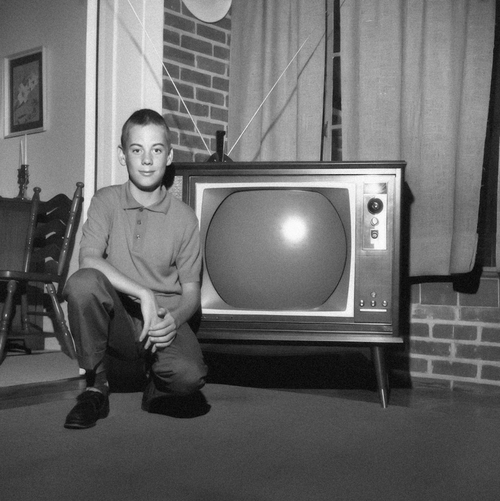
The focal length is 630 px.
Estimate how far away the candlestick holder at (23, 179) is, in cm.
320.3
